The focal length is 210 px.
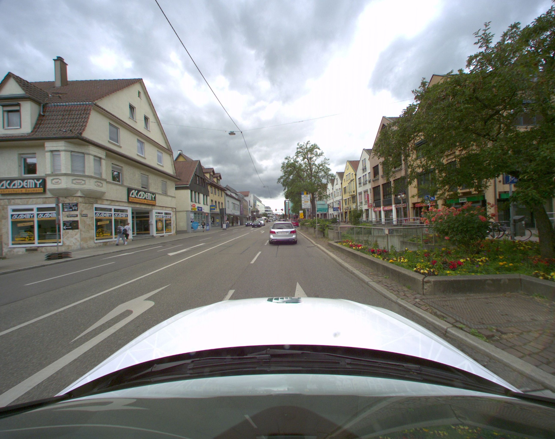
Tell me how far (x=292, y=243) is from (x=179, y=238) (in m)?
13.4

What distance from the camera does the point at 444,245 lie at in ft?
24.8

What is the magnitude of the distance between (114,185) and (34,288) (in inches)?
554

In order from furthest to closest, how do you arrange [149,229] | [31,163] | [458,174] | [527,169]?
[149,229], [31,163], [458,174], [527,169]

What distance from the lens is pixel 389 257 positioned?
6.20 meters

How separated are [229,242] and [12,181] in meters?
14.6

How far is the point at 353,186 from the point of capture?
166 ft

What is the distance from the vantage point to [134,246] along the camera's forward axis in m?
14.8

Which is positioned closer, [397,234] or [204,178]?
[397,234]

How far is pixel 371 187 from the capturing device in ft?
117

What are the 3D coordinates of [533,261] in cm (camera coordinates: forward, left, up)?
(456, -554, -93)

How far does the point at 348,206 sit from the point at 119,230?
4452 cm

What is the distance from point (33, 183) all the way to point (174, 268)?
14.8 meters

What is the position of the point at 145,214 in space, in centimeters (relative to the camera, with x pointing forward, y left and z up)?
(2577, 1682, 49)

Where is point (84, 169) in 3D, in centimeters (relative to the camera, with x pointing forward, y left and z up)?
(1401, 1329, 324)

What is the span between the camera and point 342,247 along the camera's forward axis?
346 inches

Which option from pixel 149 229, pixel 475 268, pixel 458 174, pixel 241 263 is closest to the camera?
pixel 475 268

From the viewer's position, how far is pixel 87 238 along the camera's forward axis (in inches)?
555

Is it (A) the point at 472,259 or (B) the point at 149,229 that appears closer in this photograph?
(A) the point at 472,259

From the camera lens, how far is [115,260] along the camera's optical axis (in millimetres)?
9417

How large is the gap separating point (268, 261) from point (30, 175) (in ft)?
59.0

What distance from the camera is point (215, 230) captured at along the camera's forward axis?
3826cm

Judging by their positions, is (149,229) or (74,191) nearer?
(74,191)
